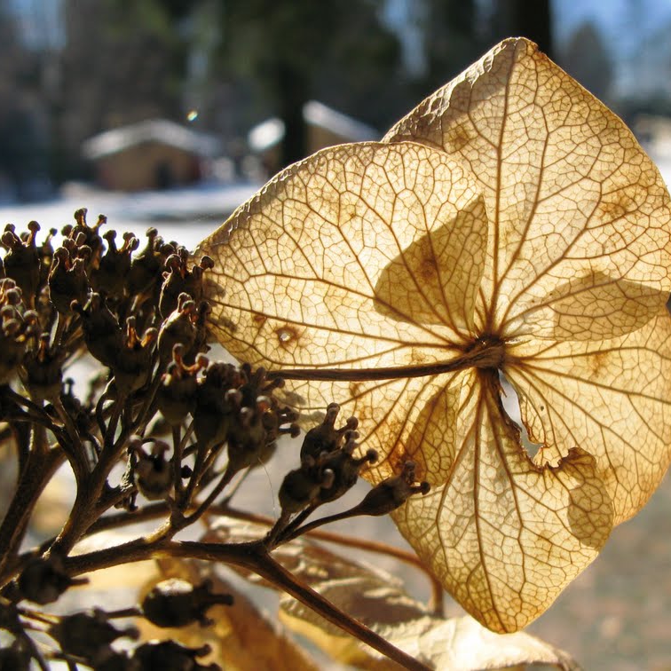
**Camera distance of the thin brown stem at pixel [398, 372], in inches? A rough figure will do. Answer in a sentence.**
The camera sees the thin brown stem at pixel [398, 372] at a depth of 3 inches.

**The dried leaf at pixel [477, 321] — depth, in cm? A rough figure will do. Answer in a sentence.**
The distance from the camera to the dried leaf at pixel [477, 321] is 8 centimetres.

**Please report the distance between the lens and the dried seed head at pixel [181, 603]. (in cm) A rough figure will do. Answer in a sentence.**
The distance from the camera to the dried seed head at pixel [181, 603] is 8 centimetres.

